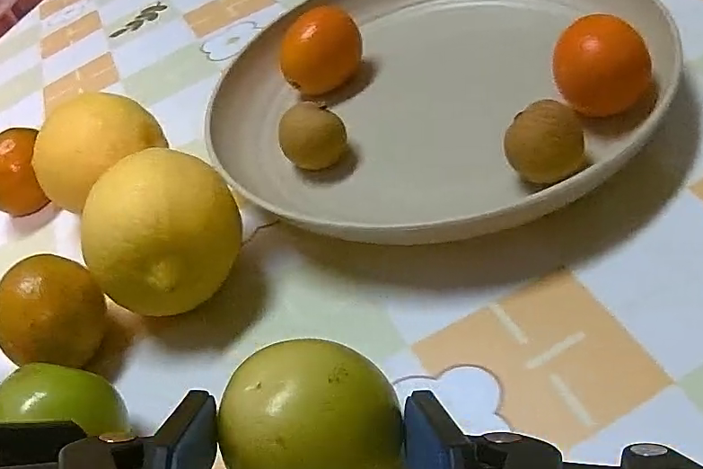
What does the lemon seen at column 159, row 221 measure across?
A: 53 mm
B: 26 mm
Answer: A
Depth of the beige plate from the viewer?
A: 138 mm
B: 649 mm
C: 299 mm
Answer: C
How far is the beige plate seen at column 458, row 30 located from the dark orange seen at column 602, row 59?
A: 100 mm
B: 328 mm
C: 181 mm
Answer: A
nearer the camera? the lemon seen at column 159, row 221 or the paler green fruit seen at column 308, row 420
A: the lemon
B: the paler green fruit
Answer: B
